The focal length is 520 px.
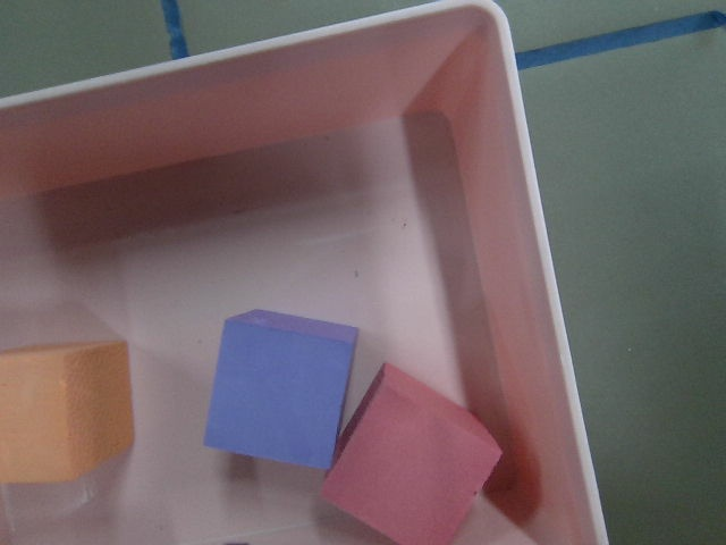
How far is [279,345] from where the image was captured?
0.805ft

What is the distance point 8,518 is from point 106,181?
21.0cm

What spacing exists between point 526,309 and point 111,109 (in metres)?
0.20

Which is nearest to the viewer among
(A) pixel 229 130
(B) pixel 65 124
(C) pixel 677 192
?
(B) pixel 65 124

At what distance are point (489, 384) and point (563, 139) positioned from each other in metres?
0.15

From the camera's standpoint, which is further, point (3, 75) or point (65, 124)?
point (3, 75)

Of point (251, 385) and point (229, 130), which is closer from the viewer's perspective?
point (251, 385)

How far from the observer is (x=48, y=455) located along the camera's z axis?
24.9cm

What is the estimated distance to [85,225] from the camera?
31.3 centimetres

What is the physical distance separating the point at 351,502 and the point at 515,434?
107 mm

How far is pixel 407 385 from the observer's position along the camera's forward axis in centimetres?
27.1

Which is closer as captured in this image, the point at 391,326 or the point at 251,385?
the point at 251,385

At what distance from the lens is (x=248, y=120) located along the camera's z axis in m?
0.27

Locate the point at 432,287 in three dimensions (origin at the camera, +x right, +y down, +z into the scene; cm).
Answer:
(3.9, 1.0, 30.3)

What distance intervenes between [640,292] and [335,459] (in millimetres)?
195

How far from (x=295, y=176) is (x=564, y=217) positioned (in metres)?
0.16

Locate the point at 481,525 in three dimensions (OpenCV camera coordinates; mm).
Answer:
(62, 134, 276)

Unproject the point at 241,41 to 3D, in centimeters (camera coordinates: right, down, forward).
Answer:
(-7.3, -13.6, 31.2)

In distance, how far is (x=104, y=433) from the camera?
280 millimetres

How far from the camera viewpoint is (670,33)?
300 millimetres

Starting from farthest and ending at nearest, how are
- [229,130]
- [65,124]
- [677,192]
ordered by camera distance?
1. [677,192]
2. [229,130]
3. [65,124]

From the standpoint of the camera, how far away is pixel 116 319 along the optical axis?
311mm

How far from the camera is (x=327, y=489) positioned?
0.24m
